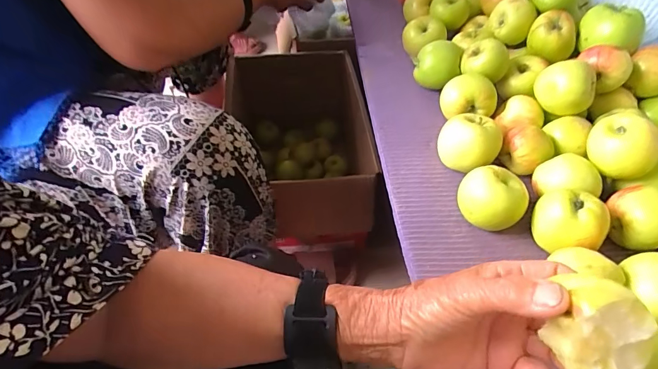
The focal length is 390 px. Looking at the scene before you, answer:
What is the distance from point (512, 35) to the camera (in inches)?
21.85

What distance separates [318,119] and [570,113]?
27.67 inches

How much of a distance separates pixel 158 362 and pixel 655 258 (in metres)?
0.42

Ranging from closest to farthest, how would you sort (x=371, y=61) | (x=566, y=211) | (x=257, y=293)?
1. (x=257, y=293)
2. (x=566, y=211)
3. (x=371, y=61)

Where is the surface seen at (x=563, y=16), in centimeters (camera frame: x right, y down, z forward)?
(30.5, -21.8, 51.0)

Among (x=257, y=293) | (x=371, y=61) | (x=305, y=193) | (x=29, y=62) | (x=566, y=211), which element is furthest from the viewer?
(x=305, y=193)

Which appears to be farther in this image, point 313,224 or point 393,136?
point 313,224

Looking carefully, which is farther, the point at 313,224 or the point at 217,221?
the point at 313,224

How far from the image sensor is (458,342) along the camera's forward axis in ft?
0.84

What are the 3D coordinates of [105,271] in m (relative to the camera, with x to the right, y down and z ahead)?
(-0.148, 0.058, 0.264)

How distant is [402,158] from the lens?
0.49m

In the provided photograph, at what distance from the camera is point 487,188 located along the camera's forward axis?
0.39 m

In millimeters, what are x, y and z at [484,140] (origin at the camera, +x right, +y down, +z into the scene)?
(168, -48, 424)

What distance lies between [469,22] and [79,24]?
0.54 m

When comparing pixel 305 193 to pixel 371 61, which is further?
pixel 305 193

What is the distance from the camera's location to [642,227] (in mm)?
367

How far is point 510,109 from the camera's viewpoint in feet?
1.59

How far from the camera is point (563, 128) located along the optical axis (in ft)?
1.51

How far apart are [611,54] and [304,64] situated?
0.65 m

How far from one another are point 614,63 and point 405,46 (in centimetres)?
27.7

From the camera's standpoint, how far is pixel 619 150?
0.39 metres

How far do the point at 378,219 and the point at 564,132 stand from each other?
356 mm

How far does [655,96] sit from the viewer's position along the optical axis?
0.49 metres
